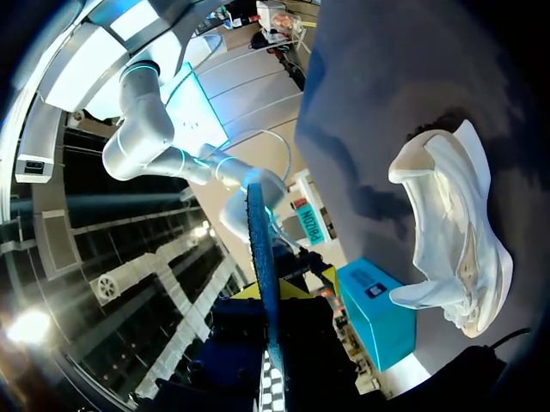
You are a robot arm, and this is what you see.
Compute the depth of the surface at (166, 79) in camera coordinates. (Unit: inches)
approx. 15.3 in

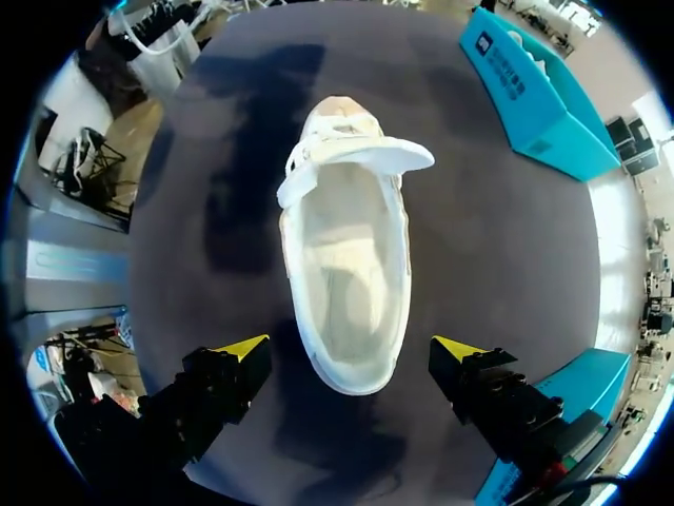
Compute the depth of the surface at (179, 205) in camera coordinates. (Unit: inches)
approx. 9.1 in

